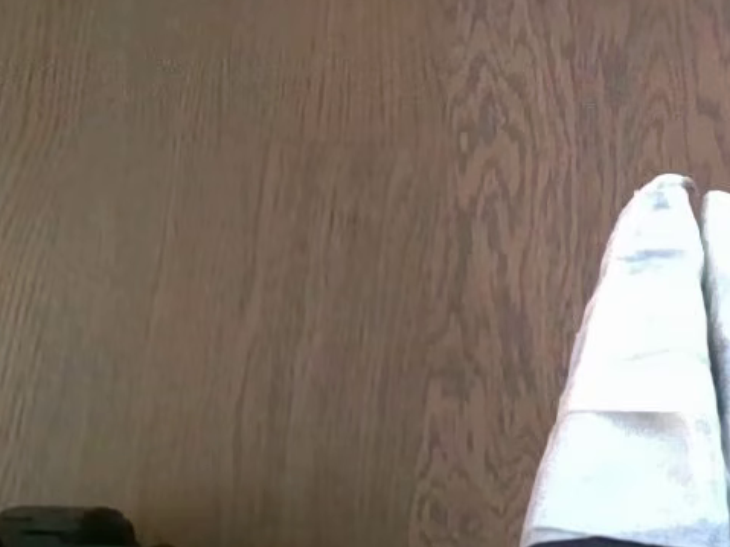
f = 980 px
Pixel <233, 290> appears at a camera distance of 739 millimetres.
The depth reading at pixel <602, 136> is 695 millimetres.
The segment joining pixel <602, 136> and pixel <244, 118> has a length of 263 millimetres.
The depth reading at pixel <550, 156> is 701 millimetres.
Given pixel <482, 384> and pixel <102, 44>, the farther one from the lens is pixel <102, 44>.
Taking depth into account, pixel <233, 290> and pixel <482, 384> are 190 millimetres apart.
